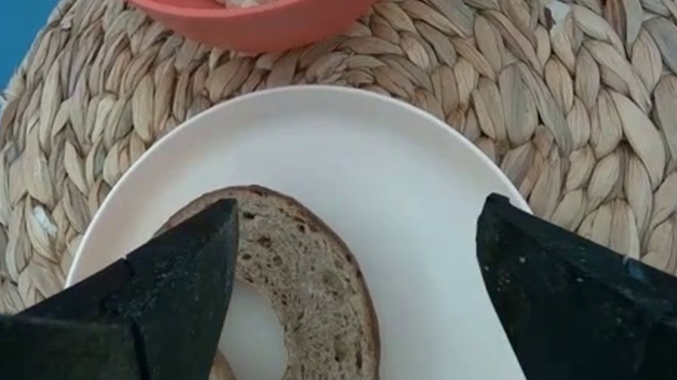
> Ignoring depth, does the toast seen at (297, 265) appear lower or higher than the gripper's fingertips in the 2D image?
In the 2D image, the toast seen at (297, 265) appears lower than the gripper's fingertips.
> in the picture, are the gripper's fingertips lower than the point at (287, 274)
No.
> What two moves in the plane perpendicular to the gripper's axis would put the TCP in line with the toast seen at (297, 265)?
To center the toast seen at (297, 265) on the tool axis, the gripper moves 1.5 cm left and 4.9 cm down.
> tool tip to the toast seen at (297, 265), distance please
Straight-line range from the fingertips to the toast seen at (297, 265): 7.1 cm.
